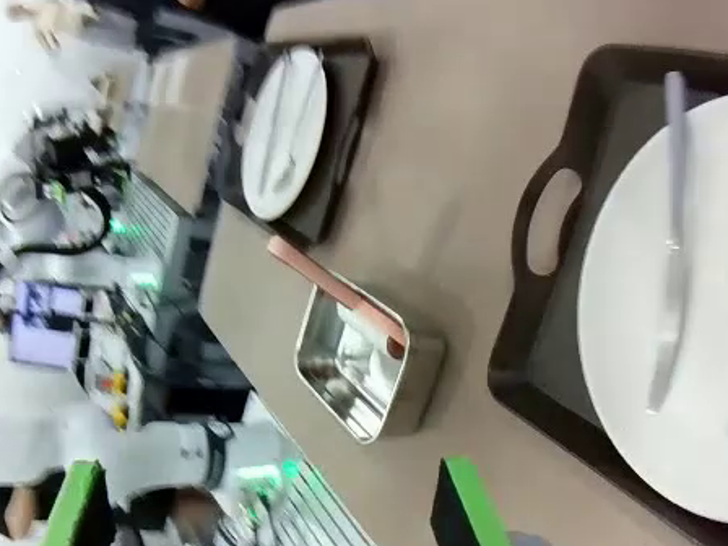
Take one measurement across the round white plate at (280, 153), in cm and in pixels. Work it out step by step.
Real size ~ 26.5 cm
Opposite edges: (261, 217), (308, 48)
Size in pixels = sqrt((308 - 261)**2 + (217 - 48)**2) = 175 px
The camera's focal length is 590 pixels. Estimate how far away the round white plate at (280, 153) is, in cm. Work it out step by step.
Depth = focal length * real size / size in pixels = 590 * 26.5 / 175 = 89.3 cm
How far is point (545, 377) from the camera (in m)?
0.422
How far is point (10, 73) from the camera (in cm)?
348.6
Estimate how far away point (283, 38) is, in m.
0.928
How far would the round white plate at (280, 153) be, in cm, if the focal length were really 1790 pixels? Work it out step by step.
Depth = focal length * real size / size in pixels = 1790 * 26.5 / 175 = 271.1 cm
